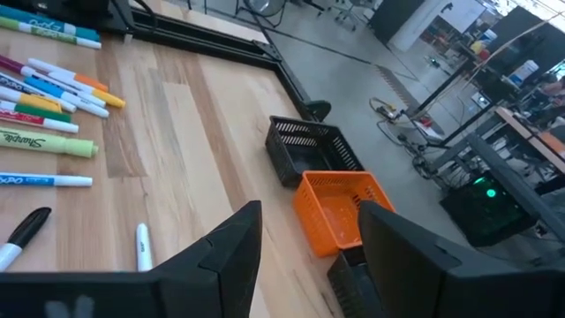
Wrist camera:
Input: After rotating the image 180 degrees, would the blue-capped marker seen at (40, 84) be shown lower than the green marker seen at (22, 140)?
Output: yes
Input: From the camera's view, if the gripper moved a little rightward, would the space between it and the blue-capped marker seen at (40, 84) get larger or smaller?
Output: larger
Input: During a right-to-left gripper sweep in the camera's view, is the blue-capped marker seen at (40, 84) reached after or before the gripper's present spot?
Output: after
